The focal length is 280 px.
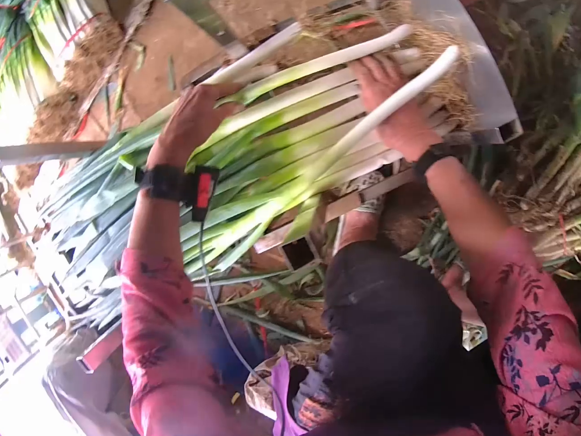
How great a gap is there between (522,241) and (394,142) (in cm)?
21.8

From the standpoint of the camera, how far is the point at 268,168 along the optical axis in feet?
1.314

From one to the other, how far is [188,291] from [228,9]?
0.657m

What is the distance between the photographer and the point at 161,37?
0.577 metres

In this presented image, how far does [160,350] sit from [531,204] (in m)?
0.760

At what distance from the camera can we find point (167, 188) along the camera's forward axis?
0.282m

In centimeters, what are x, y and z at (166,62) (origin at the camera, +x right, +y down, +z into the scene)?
(-34.7, -41.0, 60.1)

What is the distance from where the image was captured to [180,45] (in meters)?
0.579

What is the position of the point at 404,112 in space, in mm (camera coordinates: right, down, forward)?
(153, -144, 332)

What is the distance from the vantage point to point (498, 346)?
0.647ft

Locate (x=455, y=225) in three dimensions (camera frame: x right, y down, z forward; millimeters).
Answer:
(197, 11, 289)

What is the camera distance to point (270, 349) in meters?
0.755

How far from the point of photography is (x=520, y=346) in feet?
0.558

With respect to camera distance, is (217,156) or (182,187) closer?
(182,187)

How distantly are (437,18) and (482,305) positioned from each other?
37.9cm

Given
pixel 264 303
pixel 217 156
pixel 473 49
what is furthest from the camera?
pixel 264 303

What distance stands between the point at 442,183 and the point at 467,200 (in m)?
0.039

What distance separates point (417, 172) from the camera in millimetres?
333

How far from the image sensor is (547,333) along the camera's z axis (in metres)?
0.153

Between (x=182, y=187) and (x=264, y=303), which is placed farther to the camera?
(x=264, y=303)

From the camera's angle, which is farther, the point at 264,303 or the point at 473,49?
the point at 264,303

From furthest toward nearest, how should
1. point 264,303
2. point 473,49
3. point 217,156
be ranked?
point 264,303
point 217,156
point 473,49

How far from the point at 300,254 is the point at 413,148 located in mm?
404
